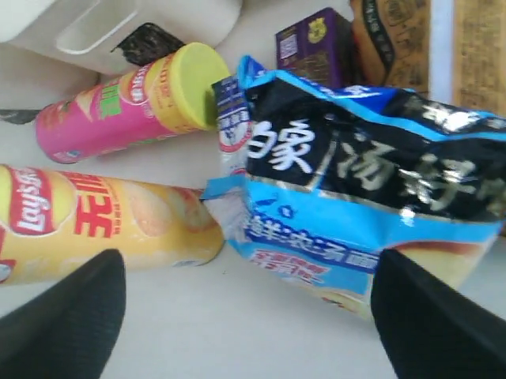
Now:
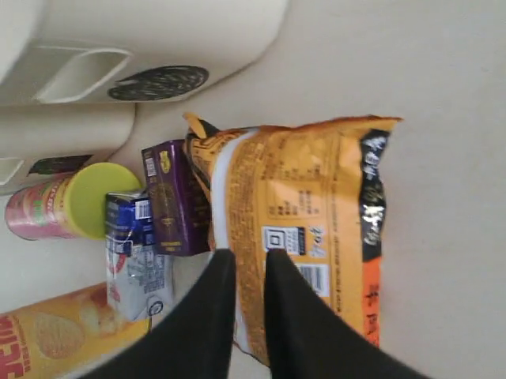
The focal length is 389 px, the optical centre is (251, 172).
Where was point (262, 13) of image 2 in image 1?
out of view
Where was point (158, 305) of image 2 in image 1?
hidden
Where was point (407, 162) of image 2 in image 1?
out of view
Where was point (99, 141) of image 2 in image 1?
[204, 24]
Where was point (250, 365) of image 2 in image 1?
hidden
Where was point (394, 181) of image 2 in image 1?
out of view
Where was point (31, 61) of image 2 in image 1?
out of view
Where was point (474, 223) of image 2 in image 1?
out of view
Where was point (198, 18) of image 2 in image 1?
out of view
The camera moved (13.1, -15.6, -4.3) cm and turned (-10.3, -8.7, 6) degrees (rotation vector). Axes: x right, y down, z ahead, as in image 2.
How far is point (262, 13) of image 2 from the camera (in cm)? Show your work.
In image 1: out of view, so can't triangulate
Depth by eye ≈ 22.3 cm
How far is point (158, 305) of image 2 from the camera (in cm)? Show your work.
In image 1: hidden, so can't triangulate
Depth by eye ≈ 34.6 cm
